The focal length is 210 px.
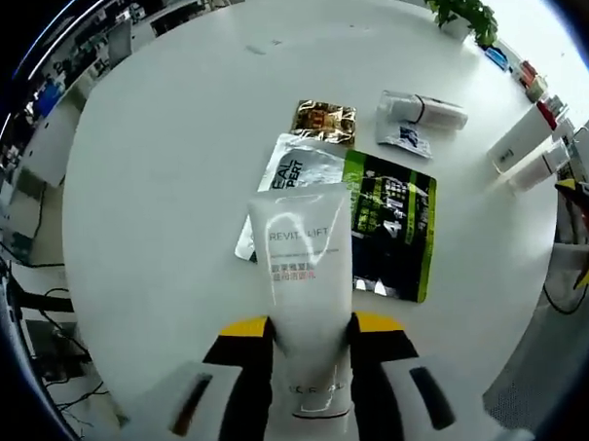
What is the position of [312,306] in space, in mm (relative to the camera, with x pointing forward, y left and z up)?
(92, -9, -41)

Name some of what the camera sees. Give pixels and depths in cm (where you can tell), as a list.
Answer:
- gold sachet (324, 121): 18.9 cm
- small packet (403, 136): 18.0 cm
- potted plant (460, 10)
- white tube (303, 279): 9.3 cm
- silver sachet (294, 168): 17.1 cm
- small bottle (423, 109): 16.6 cm

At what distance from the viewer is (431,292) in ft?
0.453

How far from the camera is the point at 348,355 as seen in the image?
95mm

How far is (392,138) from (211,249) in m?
0.199

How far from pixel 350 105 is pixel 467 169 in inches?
6.25

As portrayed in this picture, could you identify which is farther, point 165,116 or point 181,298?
point 165,116

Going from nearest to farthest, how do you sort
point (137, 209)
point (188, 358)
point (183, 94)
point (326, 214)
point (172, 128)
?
point (326, 214) → point (188, 358) → point (137, 209) → point (172, 128) → point (183, 94)

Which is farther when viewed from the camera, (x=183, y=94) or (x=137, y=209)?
(x=183, y=94)

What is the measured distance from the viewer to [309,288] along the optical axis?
3.66 inches

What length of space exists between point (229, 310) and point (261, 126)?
17.2 centimetres

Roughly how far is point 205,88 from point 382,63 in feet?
0.878

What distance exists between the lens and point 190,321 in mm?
139

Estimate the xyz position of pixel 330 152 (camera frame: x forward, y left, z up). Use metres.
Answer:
(0.176, -0.032, 0.061)

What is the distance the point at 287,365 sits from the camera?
0.095 metres

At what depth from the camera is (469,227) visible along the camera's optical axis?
152mm

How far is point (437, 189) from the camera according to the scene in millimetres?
165

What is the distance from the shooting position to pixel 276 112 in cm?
19.6
